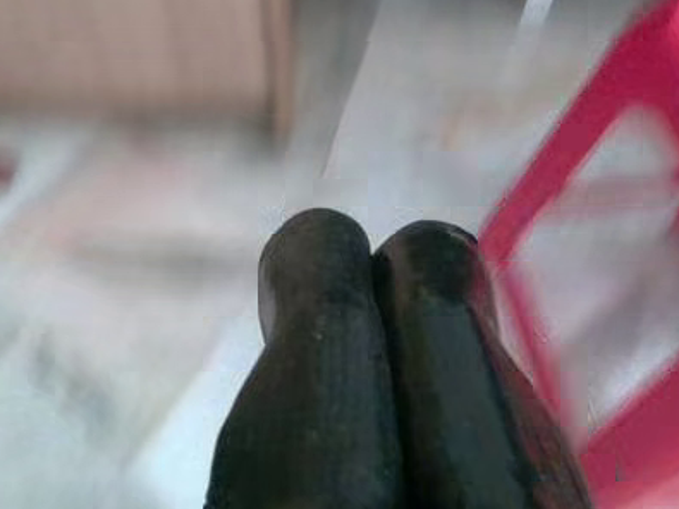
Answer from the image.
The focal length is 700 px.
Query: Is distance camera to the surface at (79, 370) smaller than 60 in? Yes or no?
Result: yes
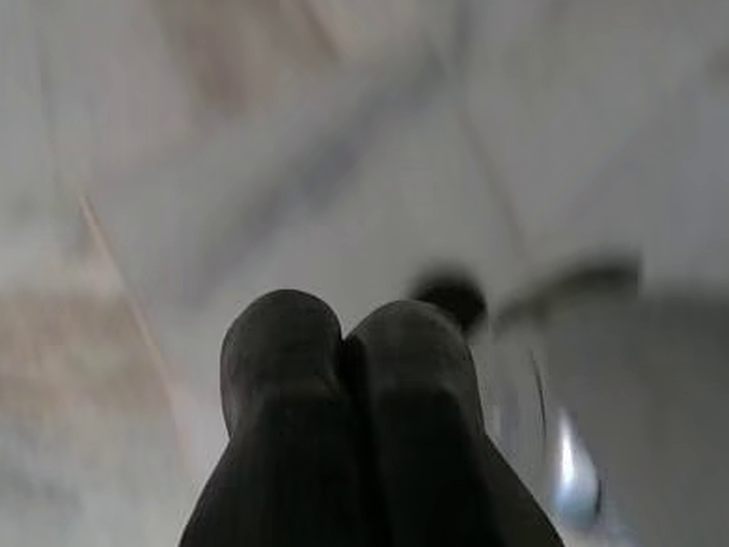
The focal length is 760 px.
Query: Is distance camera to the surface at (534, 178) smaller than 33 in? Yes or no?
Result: yes
